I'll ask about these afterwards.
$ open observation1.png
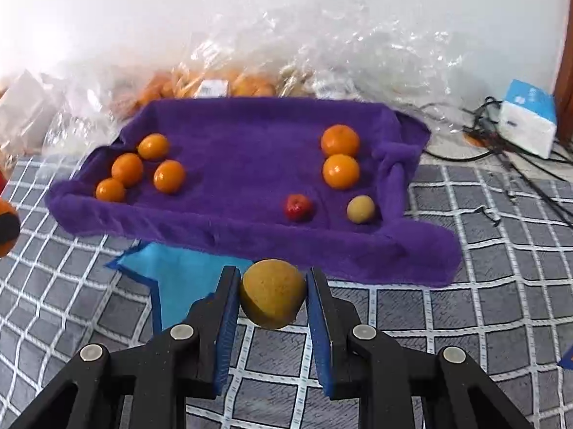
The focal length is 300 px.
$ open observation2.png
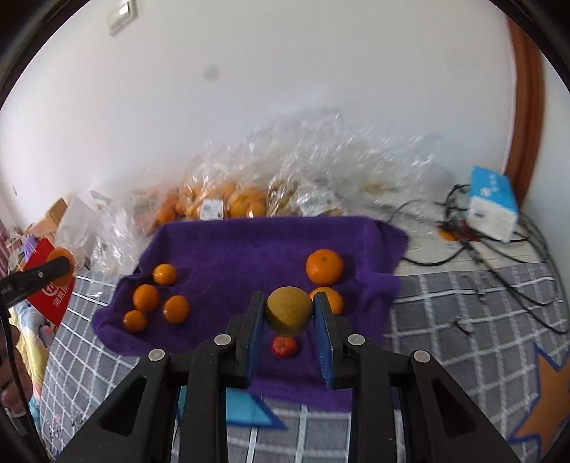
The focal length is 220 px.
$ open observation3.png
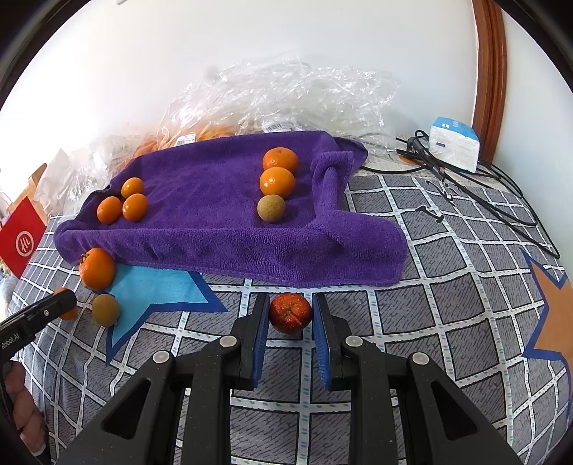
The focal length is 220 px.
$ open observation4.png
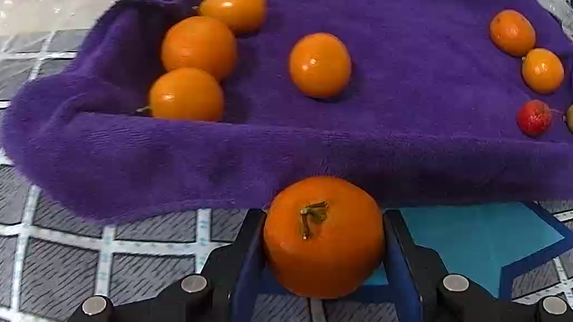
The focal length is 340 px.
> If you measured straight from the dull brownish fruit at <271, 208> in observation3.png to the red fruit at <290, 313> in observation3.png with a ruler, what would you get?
roughly 0.100 m
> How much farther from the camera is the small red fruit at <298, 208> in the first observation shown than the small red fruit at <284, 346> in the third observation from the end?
0.067 m
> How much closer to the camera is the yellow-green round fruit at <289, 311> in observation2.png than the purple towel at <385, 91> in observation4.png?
0.085 m
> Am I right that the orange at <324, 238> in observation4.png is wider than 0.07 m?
no
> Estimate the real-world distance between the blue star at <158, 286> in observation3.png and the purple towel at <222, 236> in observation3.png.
roughly 0.079 m
